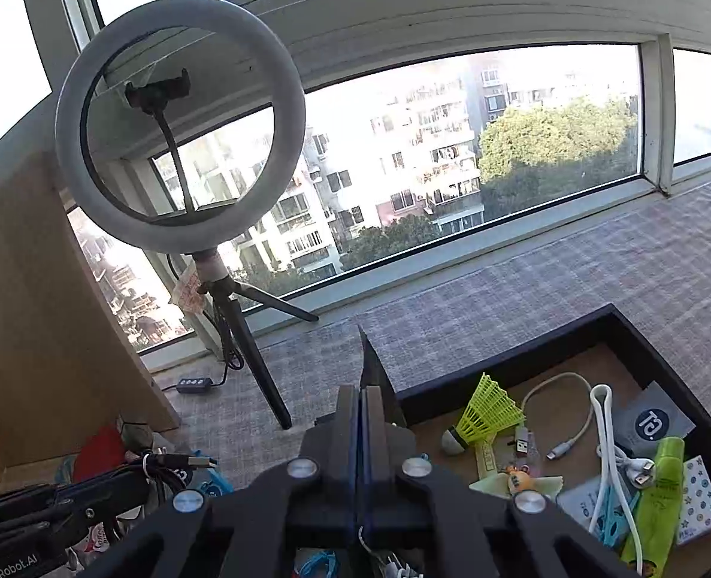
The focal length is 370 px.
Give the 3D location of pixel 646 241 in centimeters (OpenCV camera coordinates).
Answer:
(48.1, -8.3, 47.0)

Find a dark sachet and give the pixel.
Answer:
(373, 378)

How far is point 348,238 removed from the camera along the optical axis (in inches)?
22.00

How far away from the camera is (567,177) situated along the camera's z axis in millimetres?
565

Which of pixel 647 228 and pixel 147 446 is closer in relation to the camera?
pixel 147 446

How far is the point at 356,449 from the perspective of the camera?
90mm

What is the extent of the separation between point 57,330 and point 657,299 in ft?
2.675

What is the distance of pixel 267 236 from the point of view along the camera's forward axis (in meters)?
0.531

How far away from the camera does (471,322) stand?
463 mm

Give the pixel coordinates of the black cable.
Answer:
(174, 466)

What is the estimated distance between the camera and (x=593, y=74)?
0.458 metres

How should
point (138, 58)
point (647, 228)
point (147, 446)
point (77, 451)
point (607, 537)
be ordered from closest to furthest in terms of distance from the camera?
1. point (607, 537)
2. point (138, 58)
3. point (147, 446)
4. point (77, 451)
5. point (647, 228)

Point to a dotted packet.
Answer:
[697, 498]

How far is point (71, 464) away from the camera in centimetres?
42.8

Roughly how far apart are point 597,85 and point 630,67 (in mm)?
109

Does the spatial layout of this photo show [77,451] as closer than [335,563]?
No

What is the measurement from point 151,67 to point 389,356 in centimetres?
44.2

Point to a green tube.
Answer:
(658, 492)

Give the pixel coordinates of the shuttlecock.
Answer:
(488,411)

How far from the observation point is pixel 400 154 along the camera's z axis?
0.500 m

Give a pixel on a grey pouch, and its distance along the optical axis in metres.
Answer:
(652, 420), 0.253 metres

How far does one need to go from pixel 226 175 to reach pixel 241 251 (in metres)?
0.124

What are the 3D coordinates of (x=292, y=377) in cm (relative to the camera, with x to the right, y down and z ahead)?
(-8.5, 11.8, 47.7)
